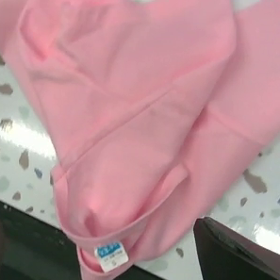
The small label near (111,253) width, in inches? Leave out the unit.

1.0

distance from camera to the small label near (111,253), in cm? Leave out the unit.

32.7

